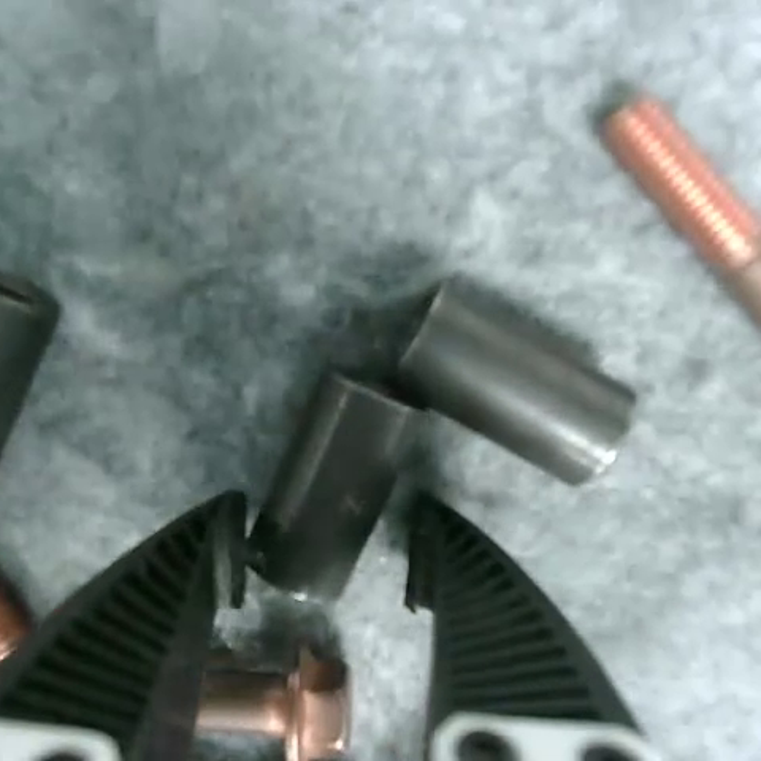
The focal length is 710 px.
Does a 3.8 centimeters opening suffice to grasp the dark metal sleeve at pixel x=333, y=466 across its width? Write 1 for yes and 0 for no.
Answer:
1
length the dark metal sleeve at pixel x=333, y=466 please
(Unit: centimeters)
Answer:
approximately 3.4 centimeters
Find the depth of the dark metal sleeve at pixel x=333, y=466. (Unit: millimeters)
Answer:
approximately 105 millimeters
